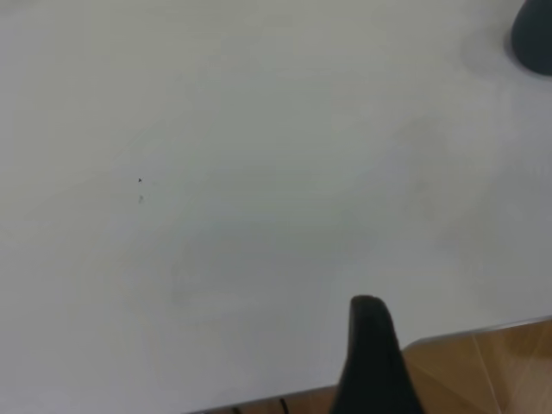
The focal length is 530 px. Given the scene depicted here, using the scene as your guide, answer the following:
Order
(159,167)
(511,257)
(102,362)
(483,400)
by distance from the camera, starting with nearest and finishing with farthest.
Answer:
1. (102,362)
2. (511,257)
3. (159,167)
4. (483,400)

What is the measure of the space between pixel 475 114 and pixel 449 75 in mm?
57

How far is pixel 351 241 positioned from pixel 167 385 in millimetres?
210

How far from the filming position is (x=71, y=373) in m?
0.457

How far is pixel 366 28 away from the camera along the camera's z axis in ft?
2.051

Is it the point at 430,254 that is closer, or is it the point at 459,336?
the point at 459,336

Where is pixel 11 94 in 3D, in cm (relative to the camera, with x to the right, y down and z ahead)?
(-30.1, -13.3, 59.5)

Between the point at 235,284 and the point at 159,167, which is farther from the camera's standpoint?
the point at 159,167

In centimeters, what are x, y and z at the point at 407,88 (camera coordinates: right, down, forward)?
(13.8, -13.8, 58.4)

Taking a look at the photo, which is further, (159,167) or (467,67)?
(467,67)

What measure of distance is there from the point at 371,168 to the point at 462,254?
4.84 inches

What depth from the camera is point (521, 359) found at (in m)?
1.549

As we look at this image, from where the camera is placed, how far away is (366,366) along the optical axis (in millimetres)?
97

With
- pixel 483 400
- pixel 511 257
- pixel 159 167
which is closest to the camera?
pixel 511 257

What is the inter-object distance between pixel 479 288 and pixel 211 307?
0.795ft

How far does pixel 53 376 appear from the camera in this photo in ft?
1.499

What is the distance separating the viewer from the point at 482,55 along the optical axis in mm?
601

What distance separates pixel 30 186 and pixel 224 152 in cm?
19.9

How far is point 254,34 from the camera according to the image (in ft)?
2.050

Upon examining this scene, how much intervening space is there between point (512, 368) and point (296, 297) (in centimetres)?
129.7

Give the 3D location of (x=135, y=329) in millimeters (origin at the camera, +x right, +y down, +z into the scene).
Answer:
(-130, 104, 472)

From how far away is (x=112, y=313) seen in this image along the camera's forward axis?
18.88 inches

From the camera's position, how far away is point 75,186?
54.0 centimetres
